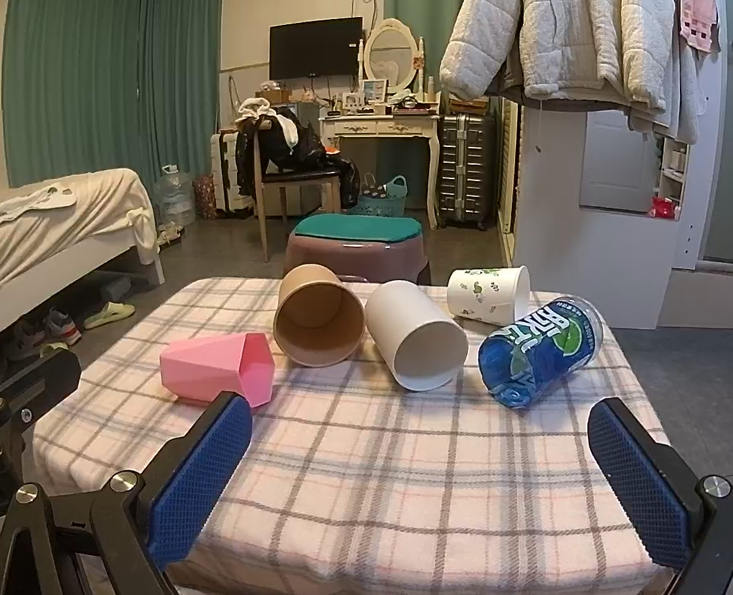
real distance the pink faceted cup seen at (219, 368) to the leaf-printed white cup seen at (488, 294): 27.3 cm
far object the leaf-printed white cup seen at (488, 294) vs the blue plastic cup seen at (541, 351): The leaf-printed white cup
the pink faceted cup seen at (219, 368)-the spot at (216, 297) closer to camera: The pink faceted cup seen at (219, 368)
viewer distance to the brown paper cup seen at (319, 323): 46.3 cm
